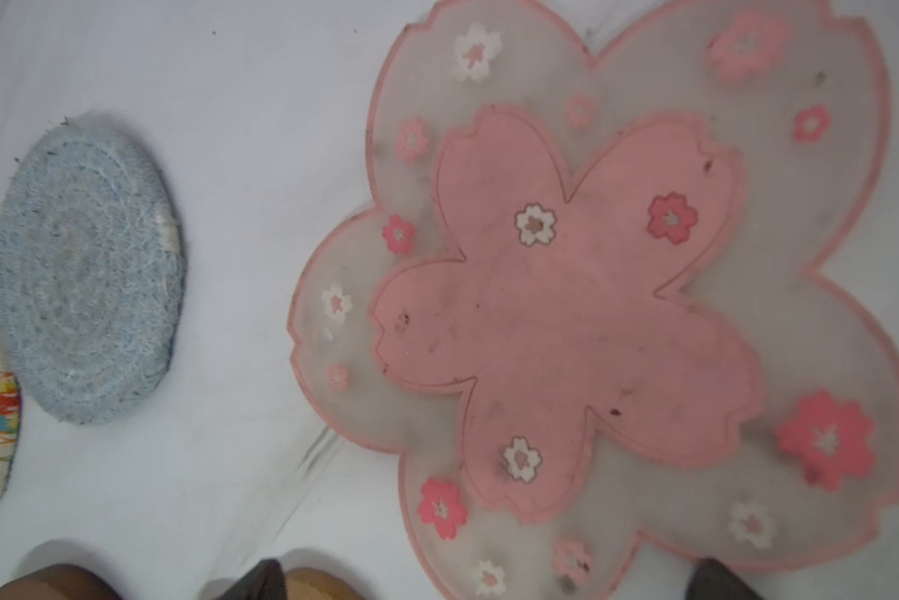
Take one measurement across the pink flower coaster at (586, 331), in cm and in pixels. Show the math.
Physical size ≈ 14.3 cm
Opposite edges: (291, 333), (835, 285)
Size in the image = √((835 - 291)² + (333 - 285)²) = 546 px
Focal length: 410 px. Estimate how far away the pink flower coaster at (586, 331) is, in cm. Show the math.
Depth = focal length · physical size / size in the image = 410 · 14.3 / 546 = 10.7 cm
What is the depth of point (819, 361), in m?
0.088
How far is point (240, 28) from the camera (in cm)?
13.6
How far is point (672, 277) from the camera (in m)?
0.096
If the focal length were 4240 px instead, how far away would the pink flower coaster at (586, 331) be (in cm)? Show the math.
Depth = focal length · physical size / size in the image = 4240 · 14.3 / 546 = 111.0 cm
